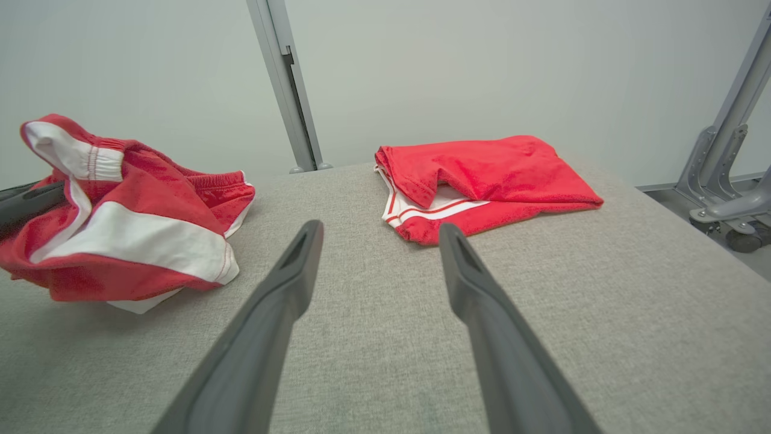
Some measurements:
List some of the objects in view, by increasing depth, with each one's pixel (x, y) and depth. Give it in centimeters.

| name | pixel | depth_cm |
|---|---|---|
| folded red cloth | [134, 223] | 18.4 |
| folded red cloth | [476, 187] | 28.5 |

